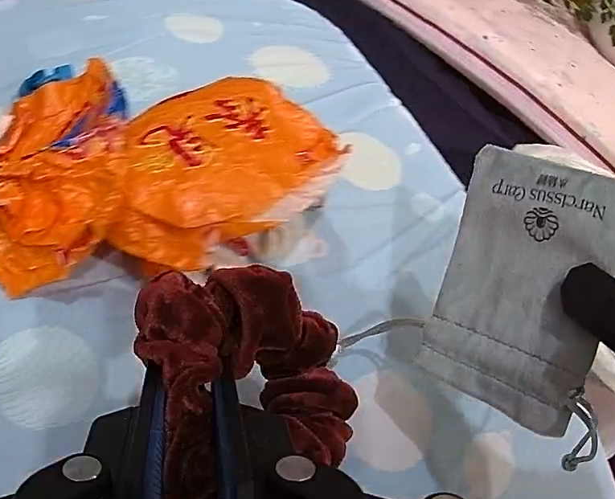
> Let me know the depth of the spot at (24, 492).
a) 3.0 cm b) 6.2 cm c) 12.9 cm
b
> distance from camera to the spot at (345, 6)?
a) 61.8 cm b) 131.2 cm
a
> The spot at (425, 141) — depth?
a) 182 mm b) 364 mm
b
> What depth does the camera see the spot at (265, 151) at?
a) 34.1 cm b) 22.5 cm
b
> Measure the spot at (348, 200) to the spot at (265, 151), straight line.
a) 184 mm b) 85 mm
b
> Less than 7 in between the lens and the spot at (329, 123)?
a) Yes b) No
b
